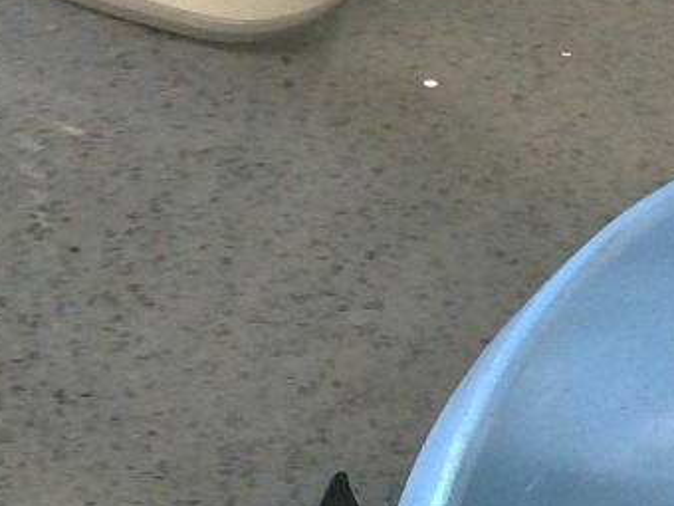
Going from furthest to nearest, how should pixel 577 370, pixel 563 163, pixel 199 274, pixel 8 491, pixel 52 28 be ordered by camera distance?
pixel 563 163 > pixel 52 28 > pixel 199 274 > pixel 8 491 > pixel 577 370

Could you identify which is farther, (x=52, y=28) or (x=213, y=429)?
(x=52, y=28)

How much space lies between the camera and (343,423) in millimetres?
199

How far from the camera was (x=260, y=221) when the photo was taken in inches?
8.59

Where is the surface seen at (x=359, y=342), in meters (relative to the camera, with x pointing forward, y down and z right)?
(0.210, 0.024, 0.006)

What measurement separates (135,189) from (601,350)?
134 millimetres

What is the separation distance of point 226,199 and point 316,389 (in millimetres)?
58

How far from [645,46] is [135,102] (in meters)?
0.181

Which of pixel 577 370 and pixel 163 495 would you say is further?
pixel 163 495

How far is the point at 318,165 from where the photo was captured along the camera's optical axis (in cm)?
23.1

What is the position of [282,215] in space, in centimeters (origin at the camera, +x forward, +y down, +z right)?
(22.1, -1.0, -1.5)

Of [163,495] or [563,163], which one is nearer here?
[163,495]

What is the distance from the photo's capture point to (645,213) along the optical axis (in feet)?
0.285

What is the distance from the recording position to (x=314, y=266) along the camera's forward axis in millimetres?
216

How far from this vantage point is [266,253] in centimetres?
21.4

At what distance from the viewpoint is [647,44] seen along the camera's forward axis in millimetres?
293

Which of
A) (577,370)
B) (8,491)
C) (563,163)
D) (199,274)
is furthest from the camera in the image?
(563,163)

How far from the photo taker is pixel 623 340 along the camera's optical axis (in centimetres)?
12.5

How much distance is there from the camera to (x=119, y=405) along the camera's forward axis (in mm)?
186

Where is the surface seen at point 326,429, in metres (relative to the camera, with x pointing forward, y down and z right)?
(0.197, 0.045, -0.003)

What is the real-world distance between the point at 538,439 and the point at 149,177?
0.132m

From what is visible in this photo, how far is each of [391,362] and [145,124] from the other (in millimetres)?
94

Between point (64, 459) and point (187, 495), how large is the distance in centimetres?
3.0
